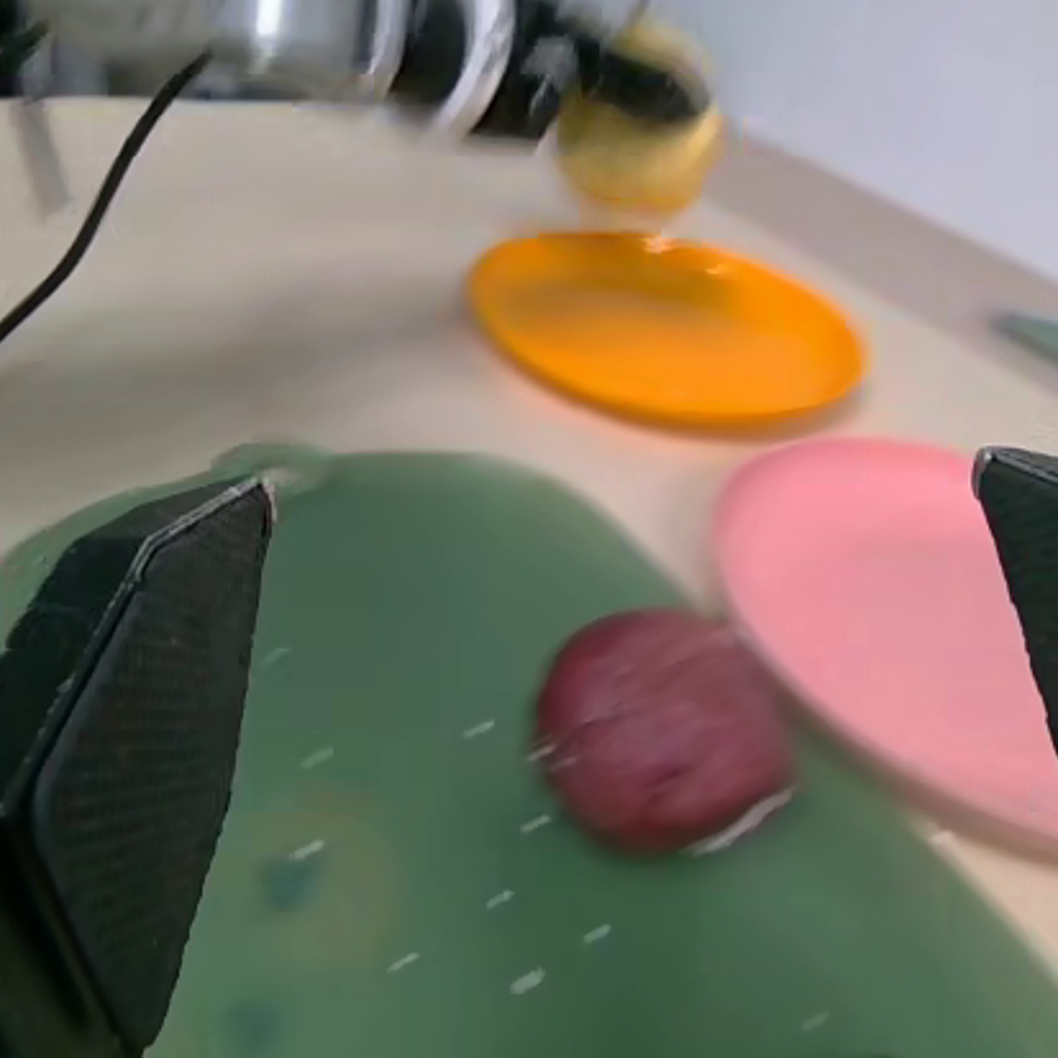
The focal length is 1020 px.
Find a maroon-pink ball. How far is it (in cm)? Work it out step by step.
Location: (667, 749)
Opposite edges: (605, 621), (713, 837)
Size in pixels = √((713 − 605)² + (837 − 621)²) = 241 px
Physical size ≈ 5.6 cm
Depth = focal length × physical size / size in pixels = 1020 × 5.6 / 241 = 23.7 cm
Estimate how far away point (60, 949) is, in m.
0.06
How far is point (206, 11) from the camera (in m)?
0.28
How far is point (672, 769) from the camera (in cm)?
22.9
